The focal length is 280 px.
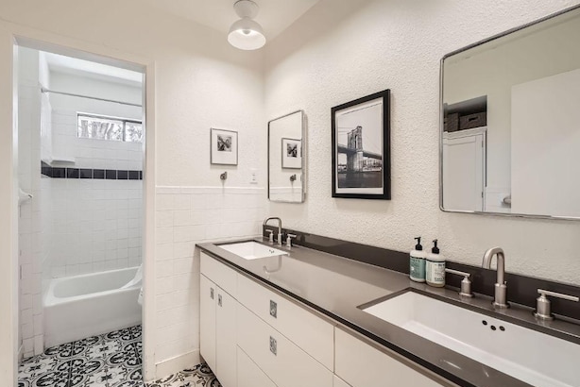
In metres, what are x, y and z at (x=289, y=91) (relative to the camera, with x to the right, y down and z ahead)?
(-0.01, -0.80, 2.17)

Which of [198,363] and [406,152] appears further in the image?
[198,363]

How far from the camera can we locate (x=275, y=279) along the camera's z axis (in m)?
1.26

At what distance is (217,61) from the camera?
2.22m

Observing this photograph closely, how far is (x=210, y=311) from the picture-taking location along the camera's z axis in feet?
6.29

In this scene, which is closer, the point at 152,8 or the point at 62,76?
the point at 152,8

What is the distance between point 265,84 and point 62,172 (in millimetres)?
2415

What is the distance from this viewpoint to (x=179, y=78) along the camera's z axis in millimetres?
2044

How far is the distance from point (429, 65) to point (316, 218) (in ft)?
3.61

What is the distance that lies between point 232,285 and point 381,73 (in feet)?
4.78

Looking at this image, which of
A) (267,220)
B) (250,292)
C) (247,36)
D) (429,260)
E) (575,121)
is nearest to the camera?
(575,121)

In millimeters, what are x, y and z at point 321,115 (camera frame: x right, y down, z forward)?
(214, -533, 1905)

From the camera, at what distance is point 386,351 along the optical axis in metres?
0.78

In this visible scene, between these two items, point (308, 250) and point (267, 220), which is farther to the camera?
point (267, 220)

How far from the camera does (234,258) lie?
66.1 inches

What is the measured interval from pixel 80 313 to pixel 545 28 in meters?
3.43

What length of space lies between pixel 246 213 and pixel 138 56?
1379 millimetres

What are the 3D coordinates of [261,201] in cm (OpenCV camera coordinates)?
(-26, 7, 244)

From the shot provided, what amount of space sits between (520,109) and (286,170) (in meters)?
1.44

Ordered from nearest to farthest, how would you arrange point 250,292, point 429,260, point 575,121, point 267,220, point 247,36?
point 575,121 → point 429,260 → point 250,292 → point 247,36 → point 267,220

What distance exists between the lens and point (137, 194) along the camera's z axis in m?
3.40

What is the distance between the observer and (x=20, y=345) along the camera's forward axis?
206 centimetres

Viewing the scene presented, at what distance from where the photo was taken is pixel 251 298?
55.8 inches
